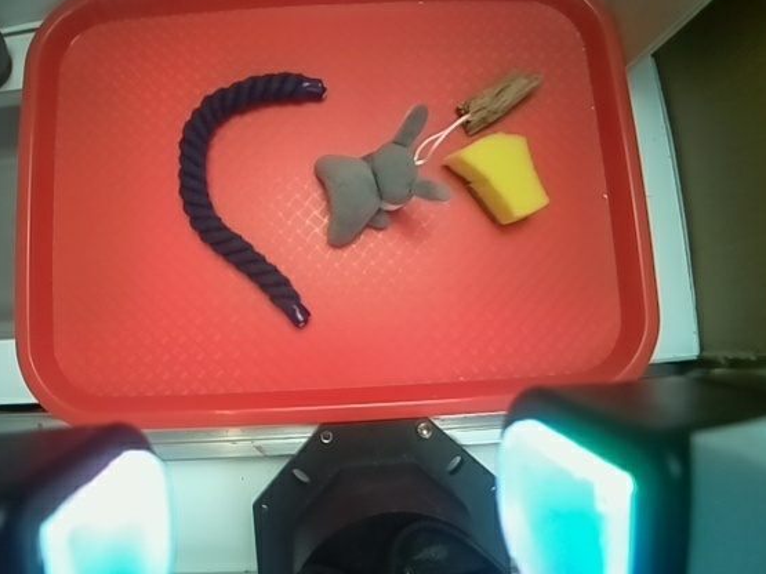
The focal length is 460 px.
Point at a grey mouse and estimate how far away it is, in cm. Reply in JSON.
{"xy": [377, 192], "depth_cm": 28.3}
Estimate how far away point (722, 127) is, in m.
0.27
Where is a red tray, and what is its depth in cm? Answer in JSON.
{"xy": [334, 370], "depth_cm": 29.2}
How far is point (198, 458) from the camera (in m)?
0.29
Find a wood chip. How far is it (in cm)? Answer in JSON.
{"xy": [498, 95], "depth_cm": 29.8}
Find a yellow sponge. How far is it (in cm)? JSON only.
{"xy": [501, 181], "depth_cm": 28.1}
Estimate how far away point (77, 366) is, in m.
0.29
